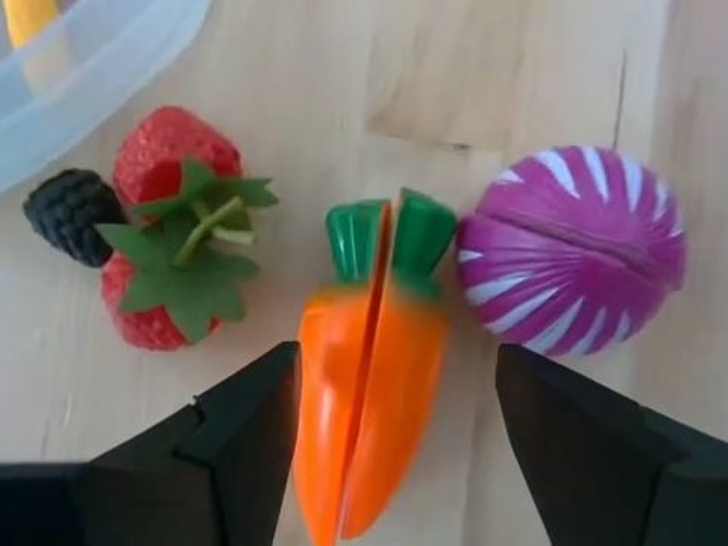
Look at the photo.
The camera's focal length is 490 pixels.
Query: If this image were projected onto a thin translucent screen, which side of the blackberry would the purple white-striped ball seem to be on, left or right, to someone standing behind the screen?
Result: Left.
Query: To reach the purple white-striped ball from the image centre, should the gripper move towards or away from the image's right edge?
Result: Towards.
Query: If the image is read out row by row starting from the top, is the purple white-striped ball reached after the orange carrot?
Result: No.
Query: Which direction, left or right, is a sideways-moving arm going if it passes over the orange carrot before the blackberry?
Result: Left.
